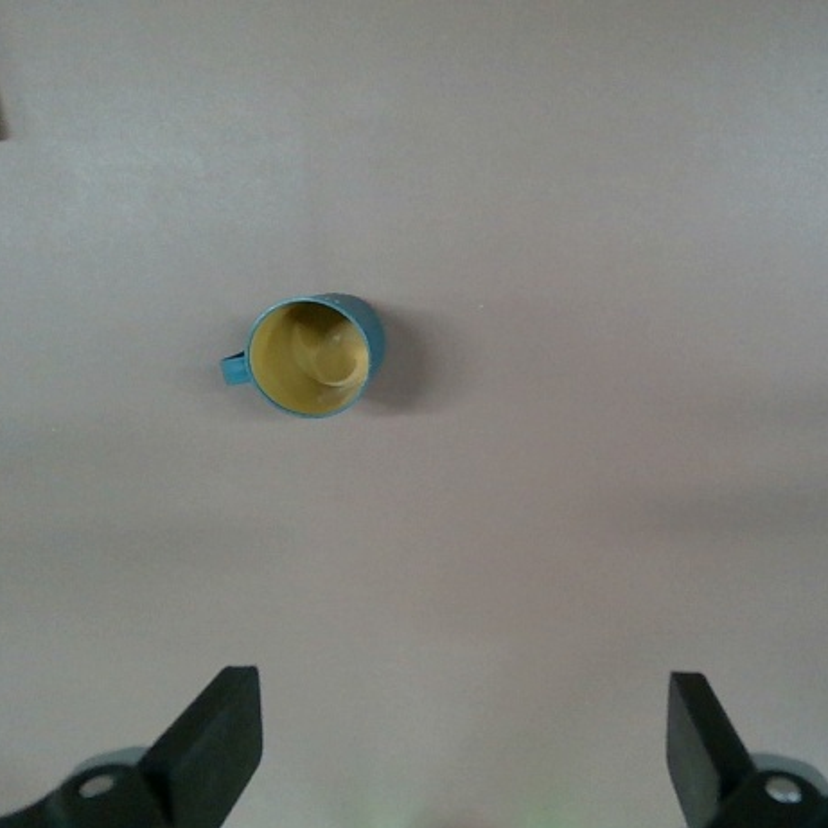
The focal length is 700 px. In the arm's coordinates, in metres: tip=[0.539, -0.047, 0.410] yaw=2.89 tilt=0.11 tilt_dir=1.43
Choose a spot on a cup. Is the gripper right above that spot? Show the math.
Cup: at (315, 351)
Where the gripper would land: (491, 392)
Offset right in the image ≈ -0.140 m
Offset up in the image ≈ 0.034 m
Image right, in the arm's axes = (cos(yaw), sin(yaw)) = (cos(2.89), sin(2.89)) = (-0.969, 0.249)
Image up, in the arm's axes = (-sin(yaw), cos(yaw)) = (-0.249, -0.969)
Move = offset right * image right + offset up * image up = -0.140 * (-0.969, 0.249) + 0.034 * (-0.249, -0.969) = (0.127, -0.068) m
Target = tip + move = (0.539, -0.047) + (0.127, -0.068) = (0.666, -0.115) m
Distance to move = sqrt(0.127^2 + (-0.068)^2) = 0.144 m
Lined up (within 0.02 m)? 0.144 >= 0.02, so no
